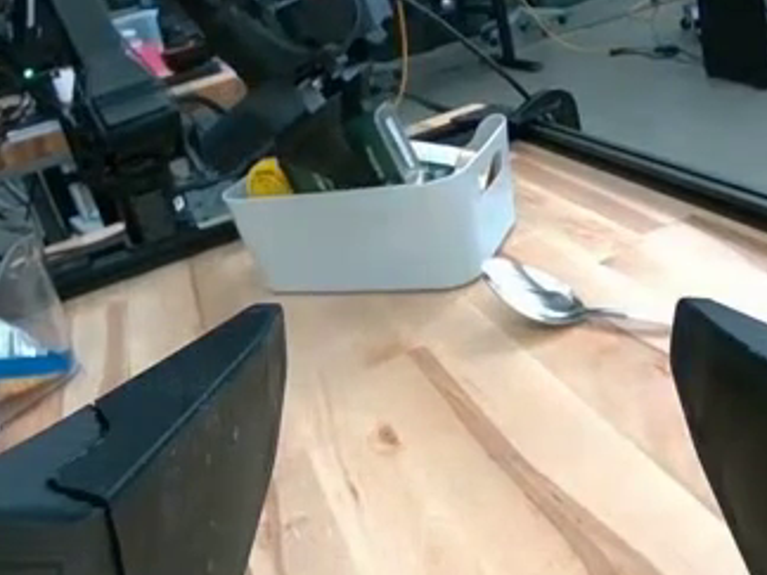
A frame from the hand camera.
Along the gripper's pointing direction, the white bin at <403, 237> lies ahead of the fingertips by 37.9 cm.
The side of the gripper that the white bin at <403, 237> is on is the left.
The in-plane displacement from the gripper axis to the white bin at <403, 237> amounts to 2.4 cm to the left and 13.8 cm down.
